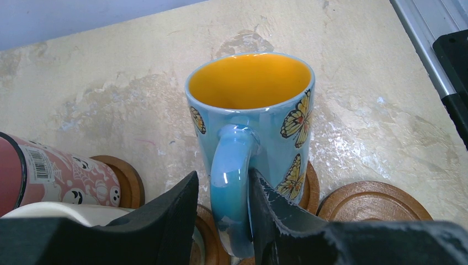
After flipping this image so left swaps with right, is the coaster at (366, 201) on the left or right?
Left.
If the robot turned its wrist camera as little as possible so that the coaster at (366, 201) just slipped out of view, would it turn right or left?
Left.
